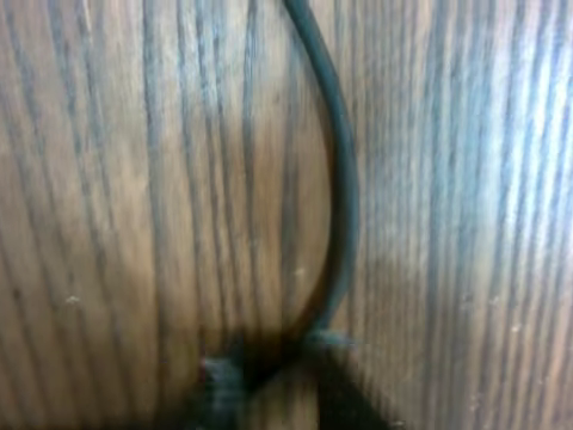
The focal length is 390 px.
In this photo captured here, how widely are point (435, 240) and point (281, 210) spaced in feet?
0.121

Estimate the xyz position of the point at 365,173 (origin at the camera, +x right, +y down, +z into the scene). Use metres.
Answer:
(0.018, -0.009, 0.088)

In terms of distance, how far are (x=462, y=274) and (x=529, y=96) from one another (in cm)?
4.2

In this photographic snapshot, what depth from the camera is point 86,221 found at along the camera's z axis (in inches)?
3.62

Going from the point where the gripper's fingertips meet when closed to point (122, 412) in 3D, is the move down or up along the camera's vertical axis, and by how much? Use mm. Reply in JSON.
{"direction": "down", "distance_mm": 20}

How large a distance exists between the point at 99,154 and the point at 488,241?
0.093 meters

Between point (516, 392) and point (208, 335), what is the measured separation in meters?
0.081

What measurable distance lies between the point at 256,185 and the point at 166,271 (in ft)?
0.101

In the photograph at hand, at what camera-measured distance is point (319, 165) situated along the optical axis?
0.088 metres

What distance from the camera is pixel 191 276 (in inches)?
3.72

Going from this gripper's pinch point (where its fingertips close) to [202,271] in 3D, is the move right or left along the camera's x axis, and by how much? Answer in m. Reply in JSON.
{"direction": "left", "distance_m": 0.019}

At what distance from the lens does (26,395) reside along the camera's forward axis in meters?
0.103

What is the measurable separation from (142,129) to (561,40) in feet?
0.303

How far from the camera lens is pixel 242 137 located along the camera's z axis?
0.087 m

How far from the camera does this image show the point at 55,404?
0.340 ft

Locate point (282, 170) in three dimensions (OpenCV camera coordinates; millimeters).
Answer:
(-1, -10, 88)

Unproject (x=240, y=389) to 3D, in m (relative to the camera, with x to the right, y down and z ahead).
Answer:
(-0.012, 0.045, 0.100)

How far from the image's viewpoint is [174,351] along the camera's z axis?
9.9cm

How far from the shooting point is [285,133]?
8.7 cm

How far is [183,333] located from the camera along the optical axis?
0.098 m

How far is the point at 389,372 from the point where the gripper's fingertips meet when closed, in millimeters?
29

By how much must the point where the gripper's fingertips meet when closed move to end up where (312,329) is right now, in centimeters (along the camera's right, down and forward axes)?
(0.8, -0.5, 0.2)
